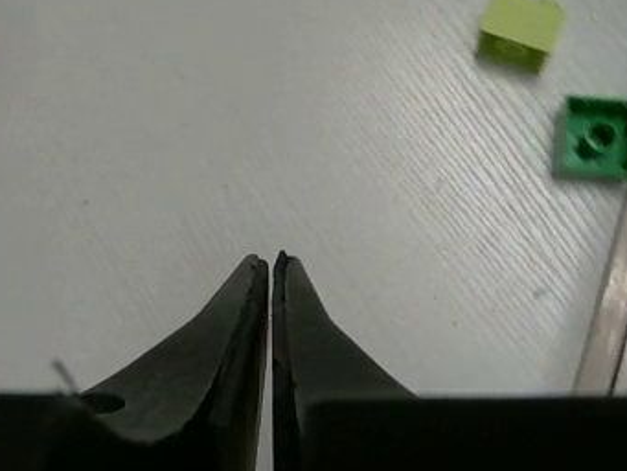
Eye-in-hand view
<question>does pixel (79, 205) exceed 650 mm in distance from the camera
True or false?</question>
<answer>false</answer>
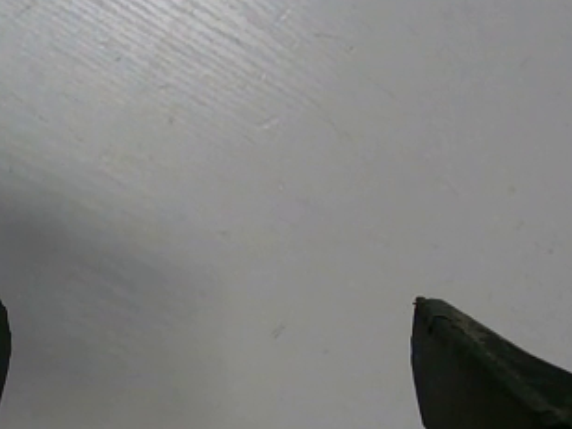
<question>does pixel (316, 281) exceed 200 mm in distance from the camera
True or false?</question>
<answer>true</answer>
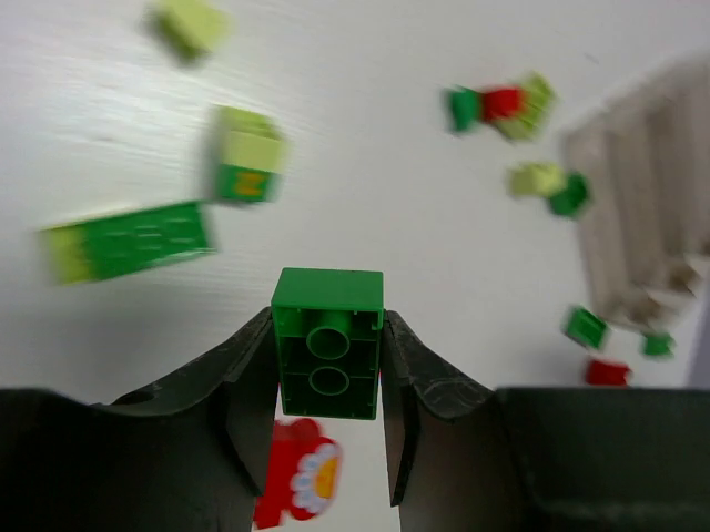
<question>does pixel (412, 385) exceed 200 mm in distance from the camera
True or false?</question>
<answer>false</answer>
